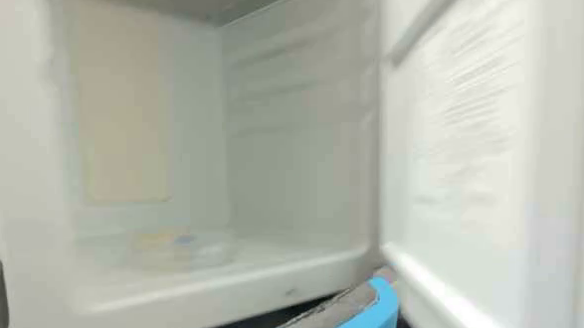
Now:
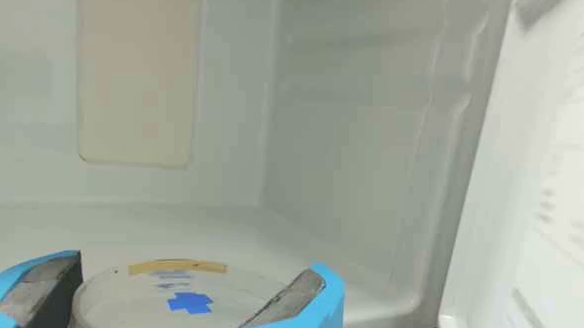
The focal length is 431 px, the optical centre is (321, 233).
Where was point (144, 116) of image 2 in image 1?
[136, 156]
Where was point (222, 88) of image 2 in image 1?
[192, 128]
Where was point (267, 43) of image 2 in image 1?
[220, 90]
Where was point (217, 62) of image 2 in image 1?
[185, 108]
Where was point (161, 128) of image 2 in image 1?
[150, 164]
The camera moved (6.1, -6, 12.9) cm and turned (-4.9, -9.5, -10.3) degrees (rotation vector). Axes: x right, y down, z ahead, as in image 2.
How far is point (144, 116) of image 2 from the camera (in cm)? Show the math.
In image 1: (136, 156)
Lens distortion: small
Without the rotation = (136, 156) rotated by (4.9, 9.5, 10.3) degrees = (231, 98)
Parallax in x = 231 - 144 = 87 px
Pixels from centre = 231 - 321 = -90 px
Depth = (focal length · move right - pixels from centre · move ahead) / parallax = (431 · 6.1 - (-90) · 12.9) / 87 = (2629.1 - (-1161)) / 87 = 3790.1 / 87 = 43.6 cm
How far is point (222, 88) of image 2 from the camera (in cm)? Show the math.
In image 1: (192, 128)
Lens distortion: small
Without the rotation = (192, 128) rotated by (4.9, 9.5, 10.3) degrees = (288, 77)
Parallax in x = 288 - 222 = 66 px
Pixels from centre = 288 - 321 = -33 px
Depth = (focal length · move right - pixels from centre · move ahead) / parallax = (431 · 6.1 - (-33) · 12.9) / 66 = (2629.1 - (-425.7)) / 66 = 3054.8 / 66 = 46.3 cm
